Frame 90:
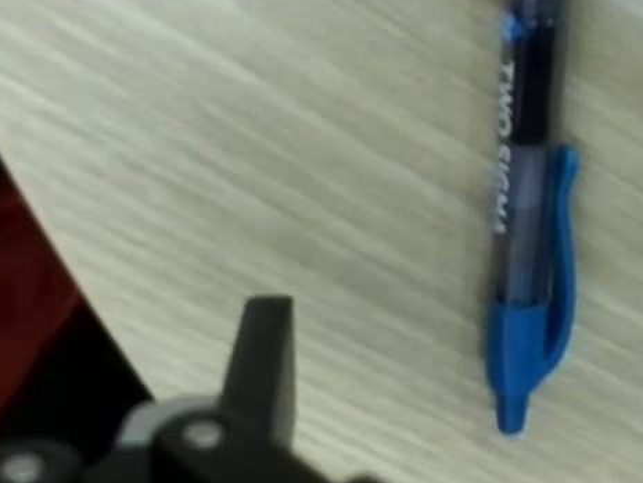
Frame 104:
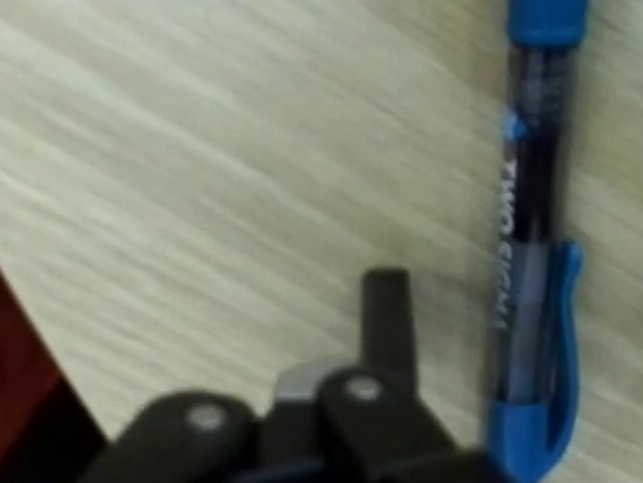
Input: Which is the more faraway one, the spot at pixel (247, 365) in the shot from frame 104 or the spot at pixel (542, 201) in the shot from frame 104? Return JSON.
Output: {"estimate": "spot at pixel (247, 365) in the shot from frame 104"}
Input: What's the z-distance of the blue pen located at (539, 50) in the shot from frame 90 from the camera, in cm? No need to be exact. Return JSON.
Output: {"estimate_cm": 15}
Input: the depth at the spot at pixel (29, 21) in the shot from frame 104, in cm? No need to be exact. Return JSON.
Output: {"estimate_cm": 15}
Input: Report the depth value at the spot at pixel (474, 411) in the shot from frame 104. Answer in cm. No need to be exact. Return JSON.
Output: {"estimate_cm": 17}
